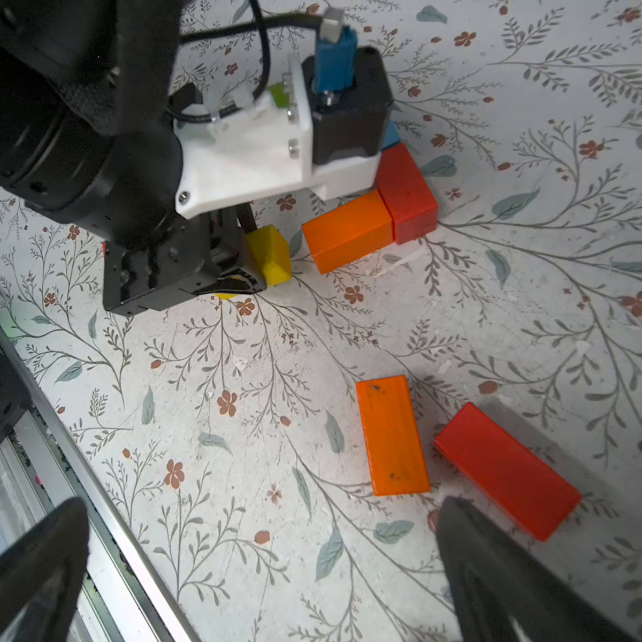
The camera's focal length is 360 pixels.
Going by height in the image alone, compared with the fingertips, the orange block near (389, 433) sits higher.
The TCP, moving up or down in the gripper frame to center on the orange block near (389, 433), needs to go 0.059 meters down.
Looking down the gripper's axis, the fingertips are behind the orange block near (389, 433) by 0.093 meters.
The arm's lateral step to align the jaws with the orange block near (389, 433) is 0.067 meters right.
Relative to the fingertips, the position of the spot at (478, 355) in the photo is higher.
